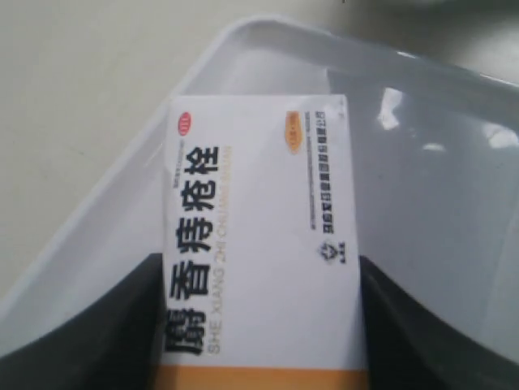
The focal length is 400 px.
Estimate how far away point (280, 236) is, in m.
0.101
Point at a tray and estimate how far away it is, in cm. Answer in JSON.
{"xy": [421, 178], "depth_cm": 19.4}
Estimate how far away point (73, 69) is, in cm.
25.1
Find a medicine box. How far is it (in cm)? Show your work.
Location: (259, 235)
Endpoints: (165, 242), (357, 242)
Size in the image = 357 - 165 = 192 px
Actual size ≈ 4.9 cm
Depth = focal length × actual size / size in the image = 400 × 4.9 / 192 = 10.2 cm
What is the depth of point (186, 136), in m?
0.112
